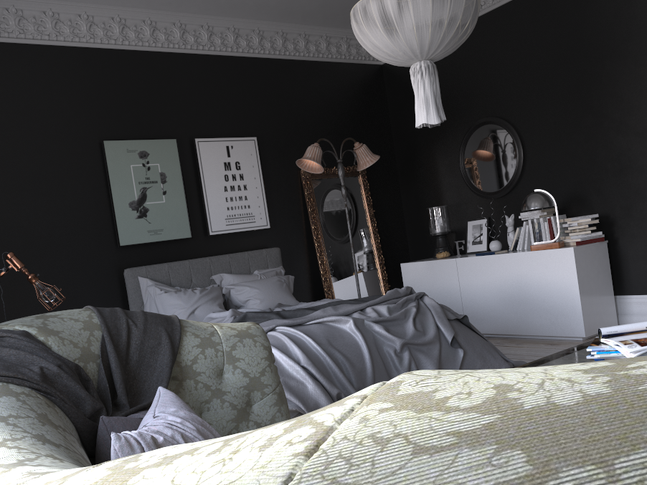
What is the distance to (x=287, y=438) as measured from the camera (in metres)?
0.37

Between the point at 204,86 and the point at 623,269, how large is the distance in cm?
476

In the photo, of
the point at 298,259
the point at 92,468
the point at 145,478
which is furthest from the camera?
the point at 298,259

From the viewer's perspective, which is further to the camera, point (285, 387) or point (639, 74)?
point (639, 74)

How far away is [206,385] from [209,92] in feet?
17.2

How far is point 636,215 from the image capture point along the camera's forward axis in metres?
5.95

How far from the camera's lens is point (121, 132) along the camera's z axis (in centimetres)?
652

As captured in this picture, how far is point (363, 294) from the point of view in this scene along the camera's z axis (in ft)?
25.8

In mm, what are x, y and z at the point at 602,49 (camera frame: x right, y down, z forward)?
(2643, -1828, 6060)

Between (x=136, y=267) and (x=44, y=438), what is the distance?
17.1ft

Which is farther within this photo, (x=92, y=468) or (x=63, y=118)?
(x=63, y=118)

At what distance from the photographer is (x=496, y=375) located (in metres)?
0.37

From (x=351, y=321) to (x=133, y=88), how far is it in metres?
3.65

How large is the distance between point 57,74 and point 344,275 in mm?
3793

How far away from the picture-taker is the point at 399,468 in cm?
29

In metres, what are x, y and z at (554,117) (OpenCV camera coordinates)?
(2.38, -1.29, 6.55)

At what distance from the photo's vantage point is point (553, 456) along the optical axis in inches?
10.4

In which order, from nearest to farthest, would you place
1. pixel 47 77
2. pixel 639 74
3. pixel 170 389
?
pixel 170 389, pixel 639 74, pixel 47 77

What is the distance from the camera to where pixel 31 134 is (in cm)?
604

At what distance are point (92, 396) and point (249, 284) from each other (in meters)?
4.66

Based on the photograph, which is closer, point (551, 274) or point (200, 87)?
point (551, 274)

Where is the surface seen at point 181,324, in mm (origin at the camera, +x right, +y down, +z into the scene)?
(-567, 331, 2548)

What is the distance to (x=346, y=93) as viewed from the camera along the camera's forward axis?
26.9 ft
